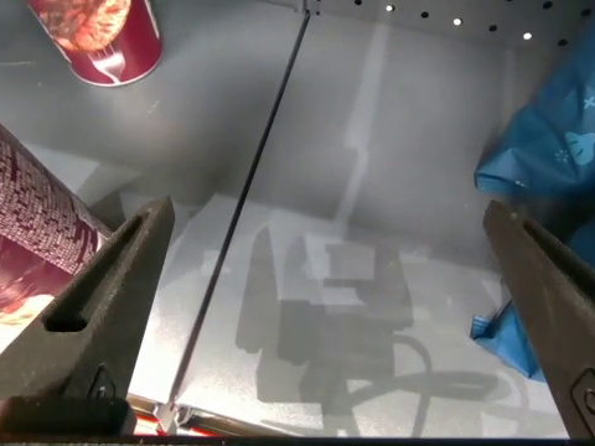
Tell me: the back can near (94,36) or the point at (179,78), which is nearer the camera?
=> The back can near (94,36) is in front.
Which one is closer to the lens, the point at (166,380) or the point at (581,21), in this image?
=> Closer: the point at (166,380)
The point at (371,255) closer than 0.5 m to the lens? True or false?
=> True.
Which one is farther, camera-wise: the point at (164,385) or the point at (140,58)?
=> The point at (140,58) lies farther out.
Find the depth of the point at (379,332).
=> That's 0.238 m.
